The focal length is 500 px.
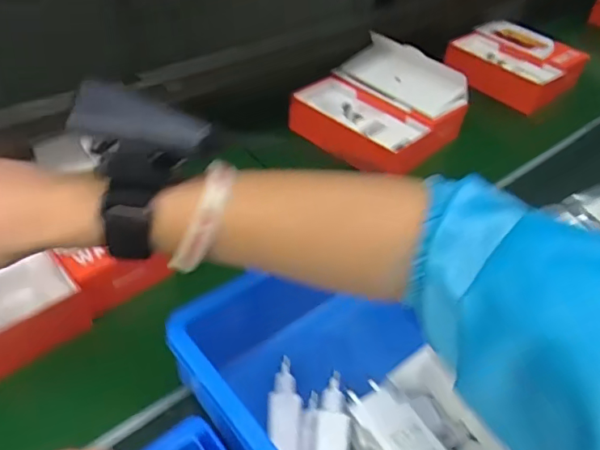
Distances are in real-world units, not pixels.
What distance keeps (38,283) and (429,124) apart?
1.606 ft

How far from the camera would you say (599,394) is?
192 millimetres

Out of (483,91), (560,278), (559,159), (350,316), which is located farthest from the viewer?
(483,91)

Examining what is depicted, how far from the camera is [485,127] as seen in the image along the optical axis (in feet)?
2.70

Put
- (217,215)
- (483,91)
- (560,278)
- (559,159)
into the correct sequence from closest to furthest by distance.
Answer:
(560,278) < (217,215) < (559,159) < (483,91)

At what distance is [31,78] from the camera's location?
1151 mm

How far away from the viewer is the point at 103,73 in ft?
3.91

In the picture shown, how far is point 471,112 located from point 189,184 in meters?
0.68

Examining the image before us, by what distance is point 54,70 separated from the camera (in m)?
1.16

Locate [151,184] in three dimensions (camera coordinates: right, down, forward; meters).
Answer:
(-0.077, -0.021, 0.261)

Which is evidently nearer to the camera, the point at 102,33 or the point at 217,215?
the point at 217,215

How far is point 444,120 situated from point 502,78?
21.5cm

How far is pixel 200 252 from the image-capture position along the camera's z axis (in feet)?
0.90

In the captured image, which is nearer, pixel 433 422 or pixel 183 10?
pixel 433 422

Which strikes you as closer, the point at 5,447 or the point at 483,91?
the point at 5,447

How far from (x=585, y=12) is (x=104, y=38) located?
1.10 metres

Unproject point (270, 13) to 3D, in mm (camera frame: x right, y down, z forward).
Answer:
(-65, -469, 1118)

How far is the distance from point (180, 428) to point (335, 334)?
16.8 centimetres

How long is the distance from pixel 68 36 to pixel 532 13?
3.960ft

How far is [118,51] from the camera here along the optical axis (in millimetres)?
1180

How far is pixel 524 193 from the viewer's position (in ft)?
2.15

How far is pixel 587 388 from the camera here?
0.20m

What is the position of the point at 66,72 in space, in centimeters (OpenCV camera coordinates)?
(-54.2, -35.4, 117.1)
